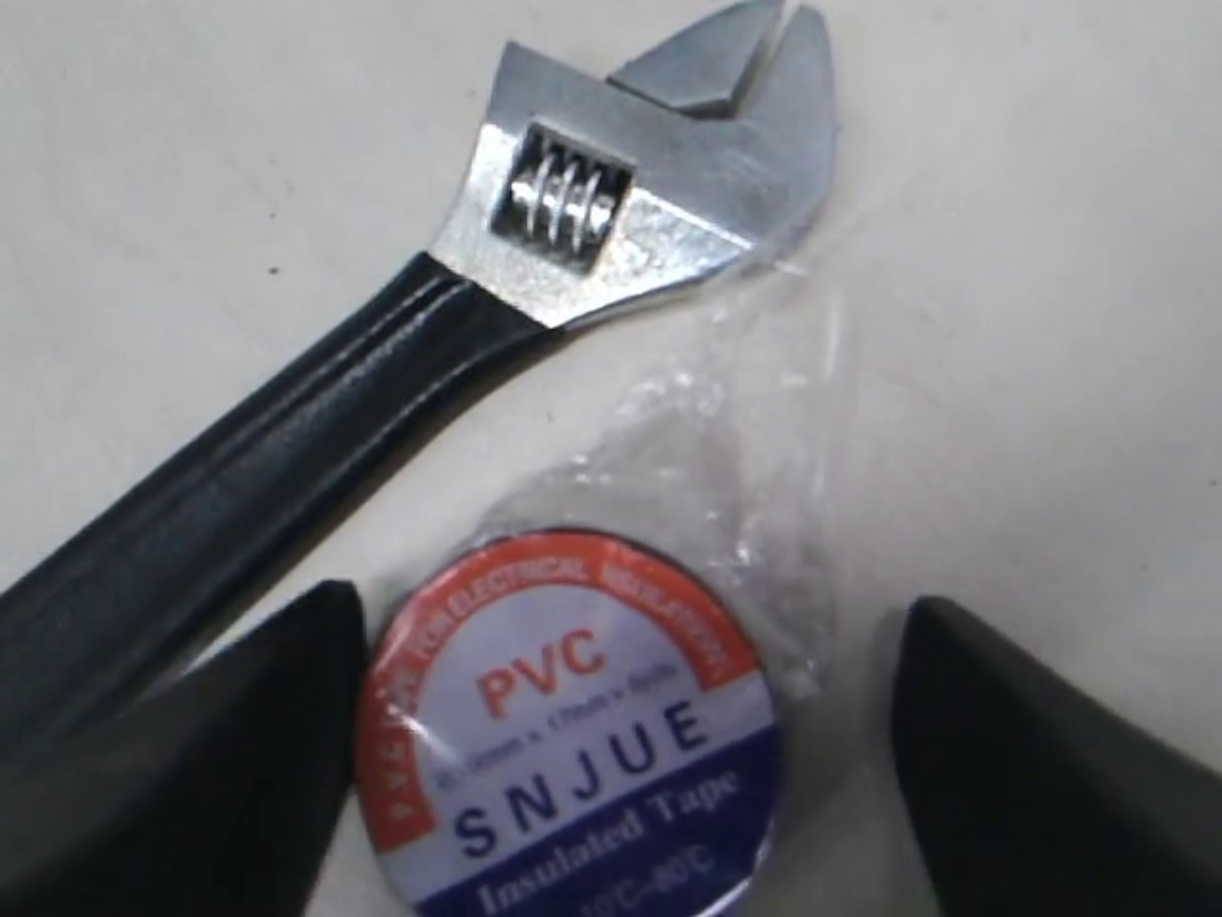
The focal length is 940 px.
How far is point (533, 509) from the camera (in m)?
0.129
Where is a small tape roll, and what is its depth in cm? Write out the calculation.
Location: (569, 734)
Endpoints: (359, 723), (776, 723)
Apparent size = 776 - 359 = 417 px
Real size: about 4.7 cm
Depth = focal length * real size / apparent size = 940 * 4.7 / 417 = 10.6 cm
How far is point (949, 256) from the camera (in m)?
0.133
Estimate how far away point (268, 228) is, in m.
0.139
